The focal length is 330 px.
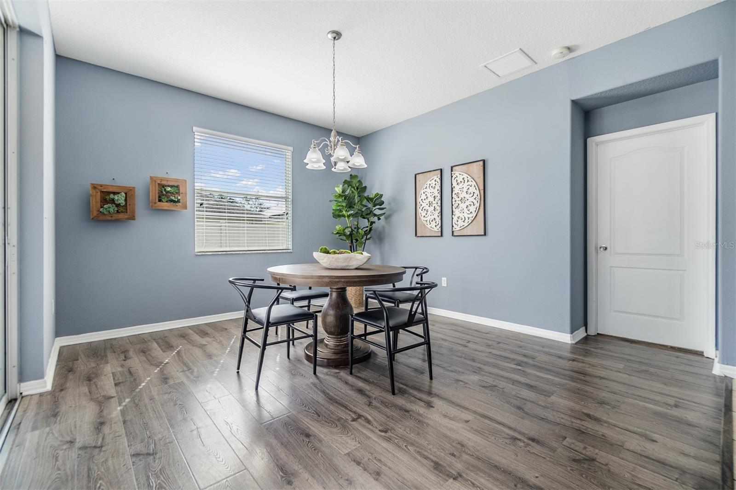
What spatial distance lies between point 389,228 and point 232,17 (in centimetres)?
325

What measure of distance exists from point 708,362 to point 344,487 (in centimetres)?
311

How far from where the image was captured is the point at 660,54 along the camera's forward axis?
2684mm

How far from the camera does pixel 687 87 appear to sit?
9.50 feet

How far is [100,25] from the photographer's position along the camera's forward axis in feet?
8.80

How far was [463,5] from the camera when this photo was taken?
247 centimetres

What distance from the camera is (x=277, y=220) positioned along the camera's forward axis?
466cm

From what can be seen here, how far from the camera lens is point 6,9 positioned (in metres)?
1.93

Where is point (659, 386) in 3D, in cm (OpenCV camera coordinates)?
(197, 96, 225)

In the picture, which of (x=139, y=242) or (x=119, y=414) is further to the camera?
(x=139, y=242)

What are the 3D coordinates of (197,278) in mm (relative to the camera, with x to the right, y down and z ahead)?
(-2003, 392, 3914)

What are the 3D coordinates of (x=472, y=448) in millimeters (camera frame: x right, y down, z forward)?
(501, 976, 1593)

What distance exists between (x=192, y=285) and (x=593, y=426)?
389 cm

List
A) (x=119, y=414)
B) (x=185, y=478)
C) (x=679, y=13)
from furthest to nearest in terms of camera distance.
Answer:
(x=679, y=13) → (x=119, y=414) → (x=185, y=478)

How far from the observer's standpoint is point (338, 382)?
2.33 metres

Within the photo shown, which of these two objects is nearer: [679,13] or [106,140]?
[679,13]

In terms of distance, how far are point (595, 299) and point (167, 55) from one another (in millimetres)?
4868

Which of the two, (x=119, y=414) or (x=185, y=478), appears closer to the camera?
(x=185, y=478)

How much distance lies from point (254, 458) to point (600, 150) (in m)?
3.97

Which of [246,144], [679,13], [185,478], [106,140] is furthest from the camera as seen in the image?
[246,144]

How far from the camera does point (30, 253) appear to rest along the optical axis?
2148 mm

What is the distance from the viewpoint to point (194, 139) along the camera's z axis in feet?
12.8

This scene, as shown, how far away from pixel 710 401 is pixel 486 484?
5.73ft
